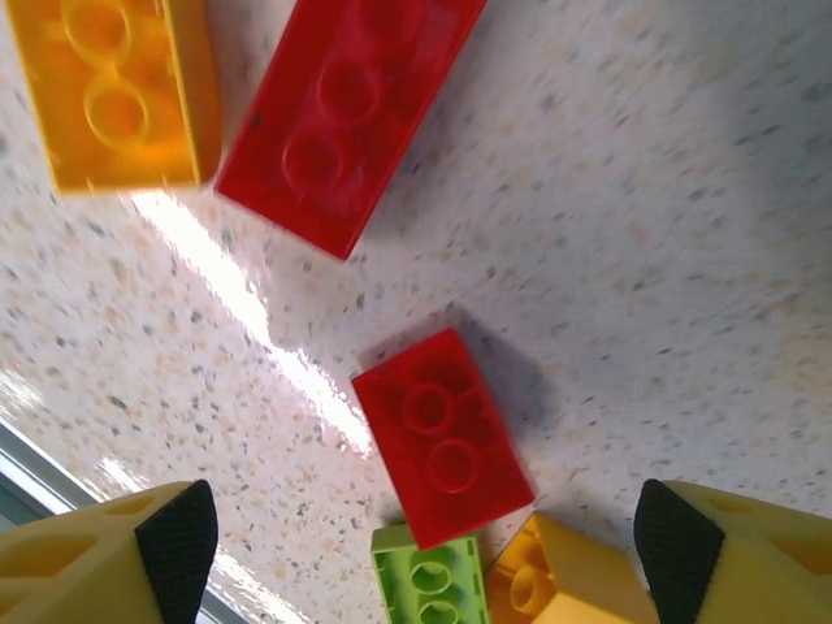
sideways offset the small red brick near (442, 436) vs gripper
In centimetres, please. right by 0.5 cm
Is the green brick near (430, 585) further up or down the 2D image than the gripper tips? down
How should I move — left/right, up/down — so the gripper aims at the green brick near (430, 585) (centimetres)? right by 0.2 cm; down by 7.3 cm
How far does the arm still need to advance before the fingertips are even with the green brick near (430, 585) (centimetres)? 3.6 cm
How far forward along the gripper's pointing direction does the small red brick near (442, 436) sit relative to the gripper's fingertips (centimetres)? 3.6 cm
